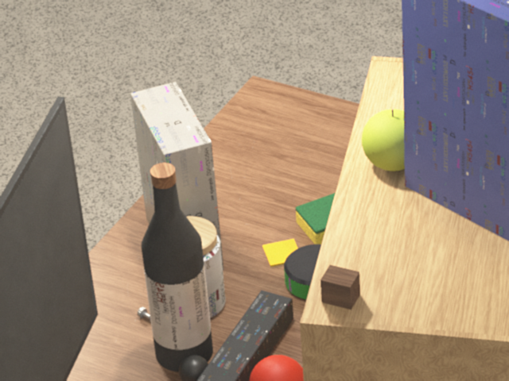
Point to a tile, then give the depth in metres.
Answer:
(279, 252), 2.591 metres

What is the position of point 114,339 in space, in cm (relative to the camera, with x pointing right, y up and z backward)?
(-18.6, -19.7, -247.7)

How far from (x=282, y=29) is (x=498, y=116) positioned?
8.205ft

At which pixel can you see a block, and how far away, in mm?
(340,286), 1999 mm

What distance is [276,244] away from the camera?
260.5cm

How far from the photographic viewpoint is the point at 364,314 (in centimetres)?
200.6

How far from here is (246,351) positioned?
93.98 inches

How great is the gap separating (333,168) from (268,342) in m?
0.403

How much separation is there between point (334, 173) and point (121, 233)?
0.326 metres

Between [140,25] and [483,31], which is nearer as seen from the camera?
[483,31]

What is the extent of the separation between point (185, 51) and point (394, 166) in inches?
90.28

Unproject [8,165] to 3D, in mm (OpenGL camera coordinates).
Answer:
(-541, 55, -4114)

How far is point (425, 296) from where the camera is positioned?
2023 millimetres

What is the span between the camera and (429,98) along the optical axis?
2.065 meters

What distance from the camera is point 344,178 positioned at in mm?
2194

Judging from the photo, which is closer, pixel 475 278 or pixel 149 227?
pixel 475 278

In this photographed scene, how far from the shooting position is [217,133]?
2.823 m

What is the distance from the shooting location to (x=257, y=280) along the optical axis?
2.552 metres
